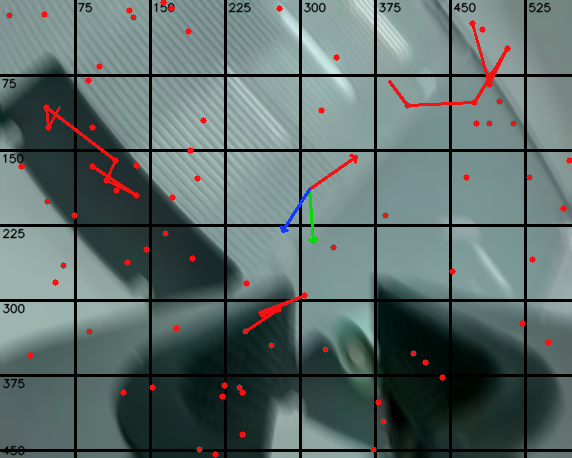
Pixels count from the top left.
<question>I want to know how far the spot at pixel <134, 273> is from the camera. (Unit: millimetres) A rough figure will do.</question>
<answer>814 mm</answer>
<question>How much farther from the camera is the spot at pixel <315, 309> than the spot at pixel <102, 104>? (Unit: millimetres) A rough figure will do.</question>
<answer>230 mm</answer>
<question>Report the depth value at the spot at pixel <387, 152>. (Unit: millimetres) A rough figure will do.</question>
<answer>1003 mm</answer>
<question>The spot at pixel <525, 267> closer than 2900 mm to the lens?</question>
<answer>yes</answer>
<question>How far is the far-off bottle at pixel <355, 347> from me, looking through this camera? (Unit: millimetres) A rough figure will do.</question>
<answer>256 mm</answer>
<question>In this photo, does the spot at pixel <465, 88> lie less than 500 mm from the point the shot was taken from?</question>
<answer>no</answer>
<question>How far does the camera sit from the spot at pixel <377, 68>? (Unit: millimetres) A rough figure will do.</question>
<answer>964 mm</answer>
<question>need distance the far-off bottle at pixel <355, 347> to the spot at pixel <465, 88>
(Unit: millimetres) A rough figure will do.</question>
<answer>1312 mm</answer>
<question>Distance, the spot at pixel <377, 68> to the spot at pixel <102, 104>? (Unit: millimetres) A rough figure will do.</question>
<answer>928 mm</answer>
